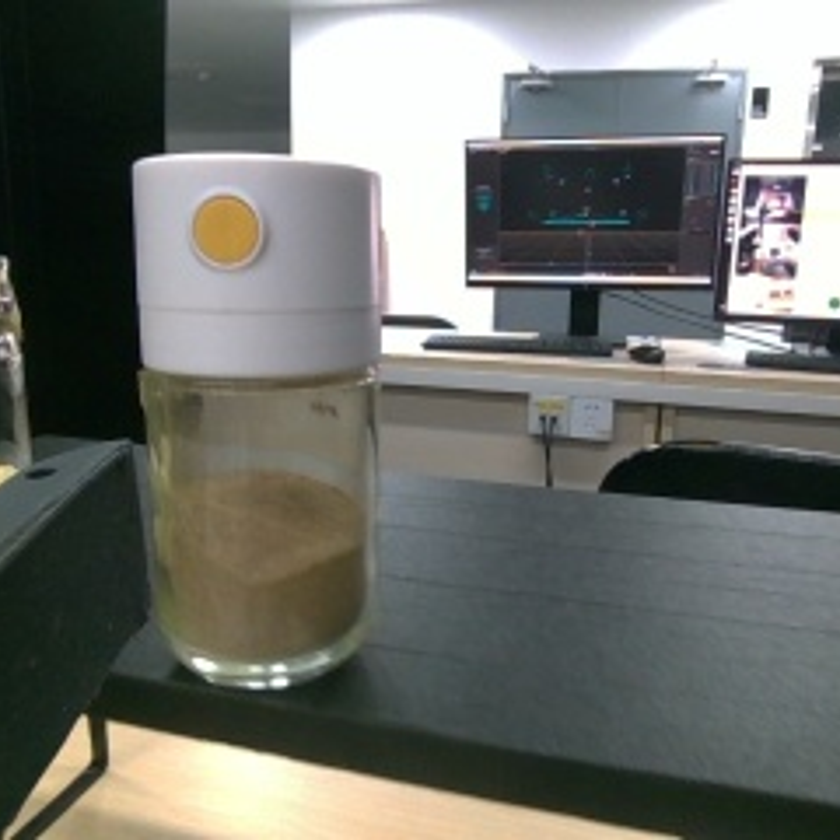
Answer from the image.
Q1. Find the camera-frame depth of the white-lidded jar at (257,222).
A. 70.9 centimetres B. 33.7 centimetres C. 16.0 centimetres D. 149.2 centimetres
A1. C

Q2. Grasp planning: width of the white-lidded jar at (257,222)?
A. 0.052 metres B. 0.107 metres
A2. A

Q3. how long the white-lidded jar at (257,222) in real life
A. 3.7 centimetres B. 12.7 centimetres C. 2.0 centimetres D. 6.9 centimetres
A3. B

